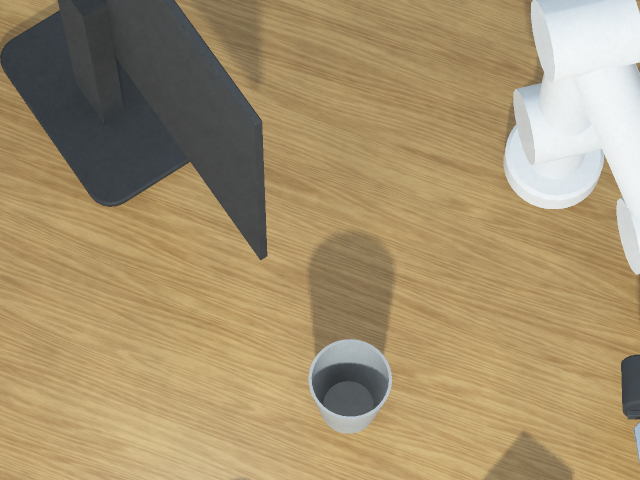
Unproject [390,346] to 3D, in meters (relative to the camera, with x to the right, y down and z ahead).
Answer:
(0.072, 0.108, 2.459)

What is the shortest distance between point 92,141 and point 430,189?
0.355 m

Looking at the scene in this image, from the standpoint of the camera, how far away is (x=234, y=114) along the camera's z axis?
6.710 ft

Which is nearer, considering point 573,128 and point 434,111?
point 573,128

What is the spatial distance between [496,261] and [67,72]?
49.2cm

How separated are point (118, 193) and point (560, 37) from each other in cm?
55.4

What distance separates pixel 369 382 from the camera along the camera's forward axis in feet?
7.943

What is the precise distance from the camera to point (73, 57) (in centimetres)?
245.6

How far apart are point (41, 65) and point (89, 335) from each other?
0.983 ft

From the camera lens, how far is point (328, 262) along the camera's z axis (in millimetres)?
2487

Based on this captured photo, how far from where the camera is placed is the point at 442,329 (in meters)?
2.465

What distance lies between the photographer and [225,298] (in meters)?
2.474

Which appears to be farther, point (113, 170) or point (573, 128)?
point (113, 170)

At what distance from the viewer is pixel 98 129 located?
2523 mm

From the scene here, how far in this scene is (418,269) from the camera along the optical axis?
2.486 m

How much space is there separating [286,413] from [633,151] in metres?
0.447

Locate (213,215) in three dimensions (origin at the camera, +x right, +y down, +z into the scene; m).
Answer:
(-0.110, -0.025, 2.503)

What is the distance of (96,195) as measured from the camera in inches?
98.37

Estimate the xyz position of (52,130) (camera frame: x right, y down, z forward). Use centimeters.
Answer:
(-27.9, -11.4, 252.2)

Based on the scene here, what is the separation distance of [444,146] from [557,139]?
19.2cm
